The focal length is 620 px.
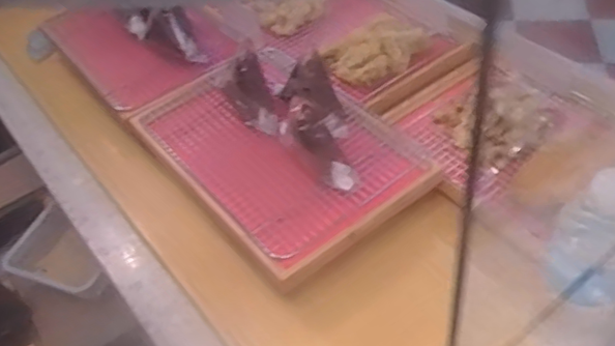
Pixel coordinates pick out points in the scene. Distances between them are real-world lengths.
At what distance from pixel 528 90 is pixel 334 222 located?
0.946ft

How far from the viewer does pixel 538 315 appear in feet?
2.08

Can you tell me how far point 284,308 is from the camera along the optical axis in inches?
25.67

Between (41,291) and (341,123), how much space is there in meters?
0.62

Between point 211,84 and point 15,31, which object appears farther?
point 15,31

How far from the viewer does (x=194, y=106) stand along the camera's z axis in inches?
31.23

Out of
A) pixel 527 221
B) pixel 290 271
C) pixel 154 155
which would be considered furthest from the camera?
pixel 154 155

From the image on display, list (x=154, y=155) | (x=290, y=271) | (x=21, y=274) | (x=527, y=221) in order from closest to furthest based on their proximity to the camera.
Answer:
(x=290, y=271), (x=527, y=221), (x=154, y=155), (x=21, y=274)

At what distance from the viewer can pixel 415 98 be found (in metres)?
0.84

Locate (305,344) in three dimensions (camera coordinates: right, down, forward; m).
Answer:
(-0.002, 0.173, 0.623)

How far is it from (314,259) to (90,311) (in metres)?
0.58

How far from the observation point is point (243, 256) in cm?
65.9

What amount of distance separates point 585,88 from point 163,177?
0.52 m

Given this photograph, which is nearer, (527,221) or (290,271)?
(290,271)

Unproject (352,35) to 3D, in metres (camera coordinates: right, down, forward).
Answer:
(0.062, -0.188, 0.845)

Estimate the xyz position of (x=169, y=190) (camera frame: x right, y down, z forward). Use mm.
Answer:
(-168, 21, 752)

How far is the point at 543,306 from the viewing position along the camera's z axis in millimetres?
640

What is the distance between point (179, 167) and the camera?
718 mm

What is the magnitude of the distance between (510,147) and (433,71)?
0.23m

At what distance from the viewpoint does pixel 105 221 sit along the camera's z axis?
78.9cm

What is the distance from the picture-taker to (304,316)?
64.1 cm

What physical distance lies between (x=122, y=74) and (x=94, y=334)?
1.435 ft

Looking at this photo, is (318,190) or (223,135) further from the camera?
(223,135)
